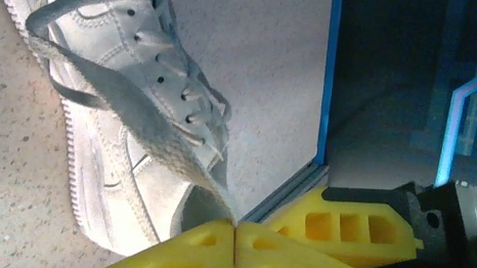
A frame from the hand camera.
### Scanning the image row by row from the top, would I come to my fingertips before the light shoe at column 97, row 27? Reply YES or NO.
NO.

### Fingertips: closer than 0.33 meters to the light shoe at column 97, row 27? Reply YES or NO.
YES.

